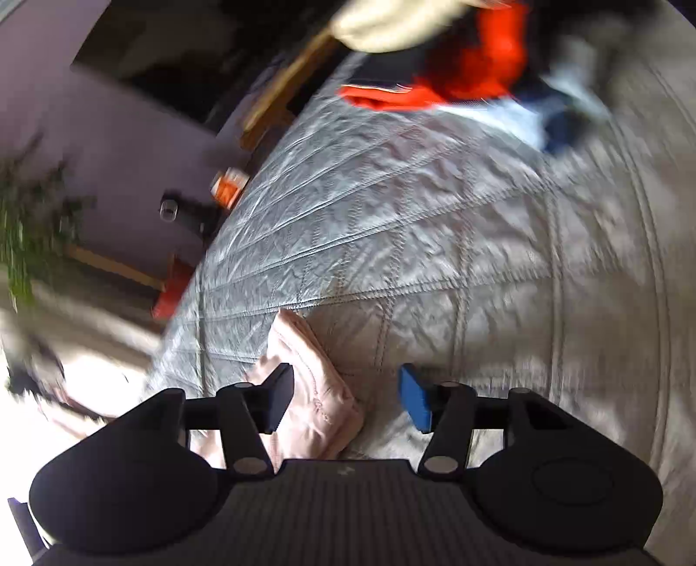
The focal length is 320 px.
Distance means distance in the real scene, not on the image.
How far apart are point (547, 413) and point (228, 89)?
1144 mm

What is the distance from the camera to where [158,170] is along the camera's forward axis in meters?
1.144

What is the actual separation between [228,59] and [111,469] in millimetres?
1139

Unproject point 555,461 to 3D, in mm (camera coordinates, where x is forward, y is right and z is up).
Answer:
(49, 43, -34)

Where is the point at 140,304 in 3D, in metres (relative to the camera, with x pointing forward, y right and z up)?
(1.237, -0.907, -0.046)

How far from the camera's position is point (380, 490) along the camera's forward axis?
0.049m

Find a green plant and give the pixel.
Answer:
(26,226)

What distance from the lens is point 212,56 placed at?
771 mm

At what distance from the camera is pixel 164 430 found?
63mm

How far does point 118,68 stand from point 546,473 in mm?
1259

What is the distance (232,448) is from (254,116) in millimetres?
951

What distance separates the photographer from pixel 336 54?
31.40 inches

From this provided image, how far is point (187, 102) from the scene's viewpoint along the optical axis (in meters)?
0.836

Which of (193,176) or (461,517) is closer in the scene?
(461,517)

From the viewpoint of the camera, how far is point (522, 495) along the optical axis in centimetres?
4.3

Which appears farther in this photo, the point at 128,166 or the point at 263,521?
the point at 128,166

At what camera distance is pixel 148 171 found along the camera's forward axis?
112.5cm

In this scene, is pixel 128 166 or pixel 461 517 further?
pixel 128 166
